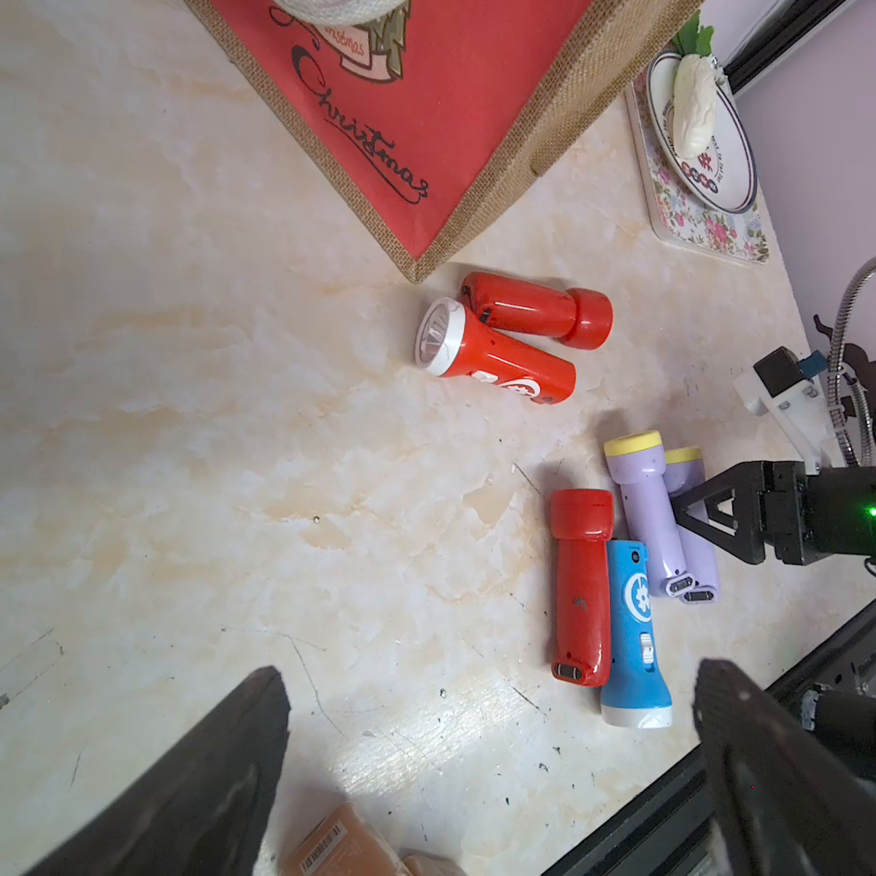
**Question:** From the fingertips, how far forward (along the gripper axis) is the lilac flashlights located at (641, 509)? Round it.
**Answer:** approx. 25 centimeters

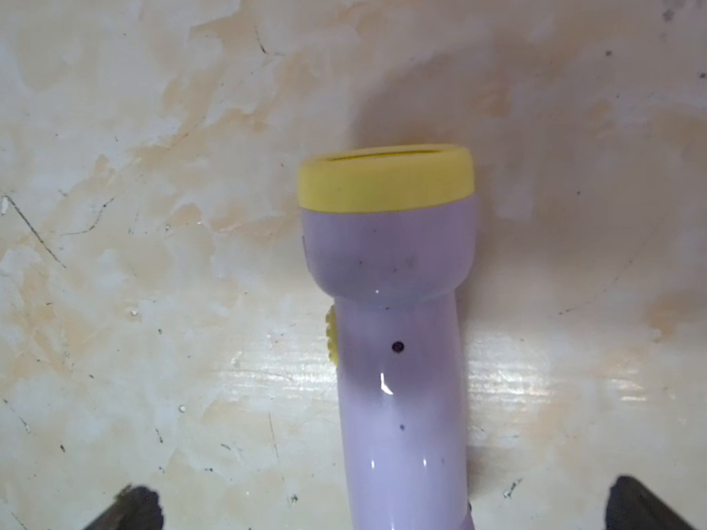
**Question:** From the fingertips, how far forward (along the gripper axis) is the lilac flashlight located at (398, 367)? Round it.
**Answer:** approx. 3 centimeters

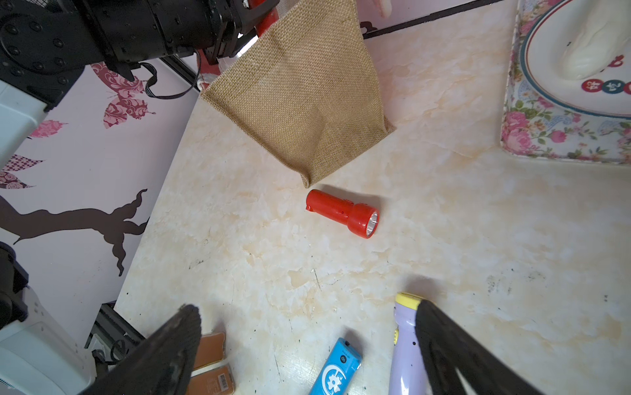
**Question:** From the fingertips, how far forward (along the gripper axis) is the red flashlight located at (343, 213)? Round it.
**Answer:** approx. 23 centimeters

